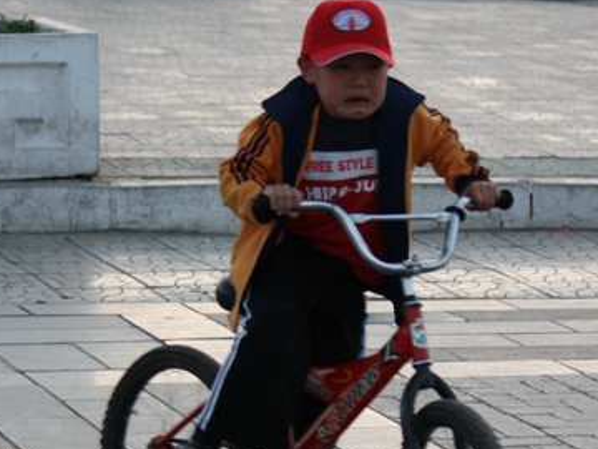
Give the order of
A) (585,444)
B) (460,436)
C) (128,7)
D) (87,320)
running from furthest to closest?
(128,7) → (87,320) → (585,444) → (460,436)

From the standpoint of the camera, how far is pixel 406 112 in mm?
4654

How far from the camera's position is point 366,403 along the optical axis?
4.64m

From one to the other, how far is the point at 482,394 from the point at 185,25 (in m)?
9.25

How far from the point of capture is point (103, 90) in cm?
1198

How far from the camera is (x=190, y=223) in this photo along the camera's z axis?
29.8ft

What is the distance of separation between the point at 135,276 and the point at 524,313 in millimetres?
1628

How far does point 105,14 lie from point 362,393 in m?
11.6

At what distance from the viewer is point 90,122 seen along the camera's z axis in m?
9.26

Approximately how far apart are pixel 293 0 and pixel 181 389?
13.0m

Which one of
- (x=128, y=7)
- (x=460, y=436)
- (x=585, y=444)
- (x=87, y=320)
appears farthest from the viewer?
(x=128, y=7)

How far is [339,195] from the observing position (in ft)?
15.2

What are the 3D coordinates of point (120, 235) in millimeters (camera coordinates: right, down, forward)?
(-808, 49, 9030)

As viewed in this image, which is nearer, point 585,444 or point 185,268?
point 585,444

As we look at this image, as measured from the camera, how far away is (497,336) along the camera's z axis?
7388 millimetres

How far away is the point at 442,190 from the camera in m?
9.13

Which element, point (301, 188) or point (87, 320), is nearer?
point (301, 188)

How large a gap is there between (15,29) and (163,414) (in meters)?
4.63

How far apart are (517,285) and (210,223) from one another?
1.55 metres

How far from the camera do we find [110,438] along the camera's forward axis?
520cm

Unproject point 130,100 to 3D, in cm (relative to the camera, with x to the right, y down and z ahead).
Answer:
(-98, -72, 1160)

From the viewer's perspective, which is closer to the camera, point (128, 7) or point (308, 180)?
point (308, 180)

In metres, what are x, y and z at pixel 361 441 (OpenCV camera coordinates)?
(0.19, 0.66, 6.01)
